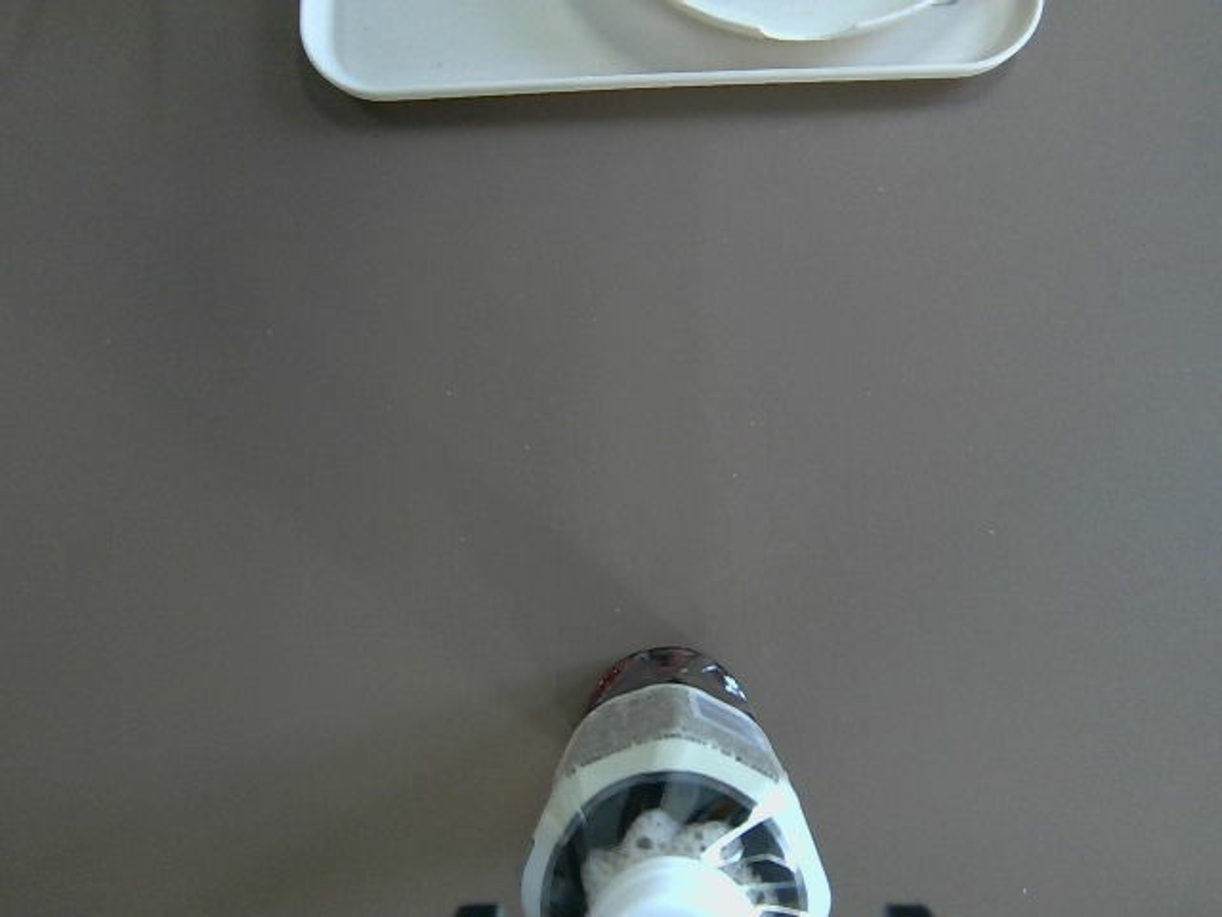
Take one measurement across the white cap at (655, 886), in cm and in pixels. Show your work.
True size ≈ 2.4 cm
Opposite edges: (606, 886), (739, 886)
Apparent size = 739 - 606 = 133 px
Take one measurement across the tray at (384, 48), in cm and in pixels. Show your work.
True size ≈ 29.1 cm
Opposite edges: (306, 50), (1016, 50)
Apparent size = 1016 - 306 = 710 px
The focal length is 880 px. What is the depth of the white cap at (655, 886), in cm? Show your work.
Depth = focal length · true size / apparent size = 880 · 2.4 / 133 = 15.9 cm
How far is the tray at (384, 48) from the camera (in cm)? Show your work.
Depth = focal length · true size / apparent size = 880 · 29.1 / 710 = 36.1 cm
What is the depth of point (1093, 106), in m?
0.361
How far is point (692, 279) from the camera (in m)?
0.361
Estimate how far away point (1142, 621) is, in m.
0.338
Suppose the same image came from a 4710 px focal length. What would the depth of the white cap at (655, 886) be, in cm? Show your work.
Depth = focal length · true size / apparent size = 4710 · 2.4 / 133 = 85.0 cm
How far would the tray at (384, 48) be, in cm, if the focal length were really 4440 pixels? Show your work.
Depth = focal length · true size / apparent size = 4440 · 29.1 / 710 = 182.0 cm
